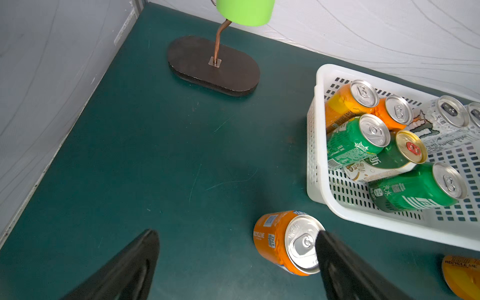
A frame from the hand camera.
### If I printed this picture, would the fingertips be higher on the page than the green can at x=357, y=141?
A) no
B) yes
A) no

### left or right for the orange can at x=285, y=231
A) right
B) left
A) right

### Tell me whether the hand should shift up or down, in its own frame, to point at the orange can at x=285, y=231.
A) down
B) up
A) down

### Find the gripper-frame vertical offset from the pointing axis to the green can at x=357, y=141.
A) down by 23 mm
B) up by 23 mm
A) down by 23 mm

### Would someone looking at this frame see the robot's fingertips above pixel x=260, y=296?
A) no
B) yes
B) yes

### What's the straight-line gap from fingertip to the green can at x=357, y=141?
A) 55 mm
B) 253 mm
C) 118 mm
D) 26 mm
B) 253 mm

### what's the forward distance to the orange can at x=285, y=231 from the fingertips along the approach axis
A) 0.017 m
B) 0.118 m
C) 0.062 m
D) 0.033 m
C) 0.062 m

